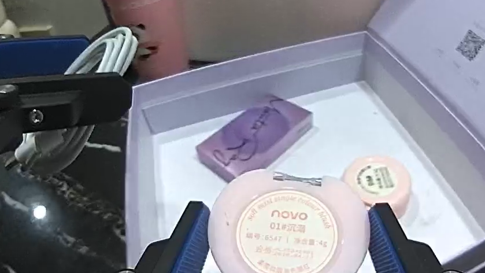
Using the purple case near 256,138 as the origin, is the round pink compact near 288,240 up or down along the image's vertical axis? down
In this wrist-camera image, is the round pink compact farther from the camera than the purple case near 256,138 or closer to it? closer
